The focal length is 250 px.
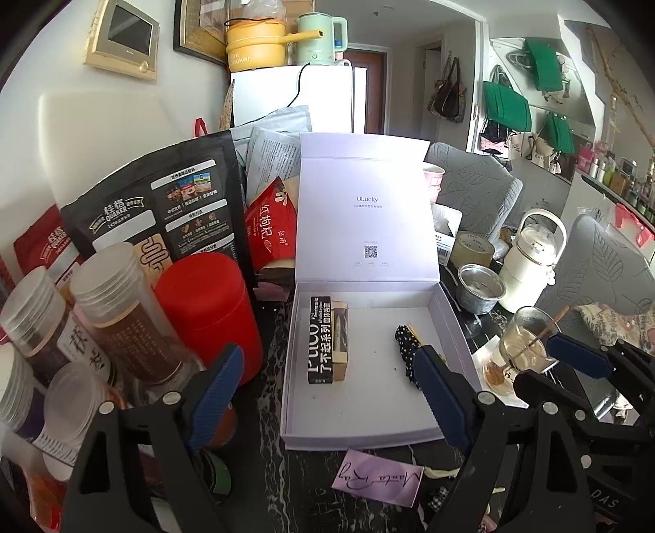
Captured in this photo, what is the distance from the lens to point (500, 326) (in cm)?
36.5

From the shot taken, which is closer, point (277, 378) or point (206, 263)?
point (206, 263)

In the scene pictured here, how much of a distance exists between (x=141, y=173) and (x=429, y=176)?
49.9cm

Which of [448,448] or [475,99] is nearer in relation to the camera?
[448,448]

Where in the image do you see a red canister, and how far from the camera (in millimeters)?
[209,312], 210 millimeters

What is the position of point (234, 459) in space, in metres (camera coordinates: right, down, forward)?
(-0.104, 0.206, 0.216)

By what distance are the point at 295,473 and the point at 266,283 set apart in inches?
11.12

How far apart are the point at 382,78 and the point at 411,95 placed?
0.874 m

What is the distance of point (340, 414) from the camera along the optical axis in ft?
0.876

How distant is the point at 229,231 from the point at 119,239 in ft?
0.487

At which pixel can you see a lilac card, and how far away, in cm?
(377,478), 19.4 cm

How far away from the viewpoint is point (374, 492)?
0.182 m

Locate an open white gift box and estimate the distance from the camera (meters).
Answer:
[360, 439], 0.207 meters

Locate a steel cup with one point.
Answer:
(479, 287)

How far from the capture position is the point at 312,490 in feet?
0.643

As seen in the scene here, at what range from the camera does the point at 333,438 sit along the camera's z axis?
202 millimetres

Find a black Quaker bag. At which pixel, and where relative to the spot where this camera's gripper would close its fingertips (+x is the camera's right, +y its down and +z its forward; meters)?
(164,209), offset (-0.190, -0.114, 0.112)

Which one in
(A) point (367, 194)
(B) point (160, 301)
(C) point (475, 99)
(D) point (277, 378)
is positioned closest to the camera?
(B) point (160, 301)

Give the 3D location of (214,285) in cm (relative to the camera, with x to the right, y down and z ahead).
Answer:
(-10.6, 0.7, 22.2)

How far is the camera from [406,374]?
300 millimetres

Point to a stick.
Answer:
(545, 331)

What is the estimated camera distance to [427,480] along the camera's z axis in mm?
195

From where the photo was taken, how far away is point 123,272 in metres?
0.119
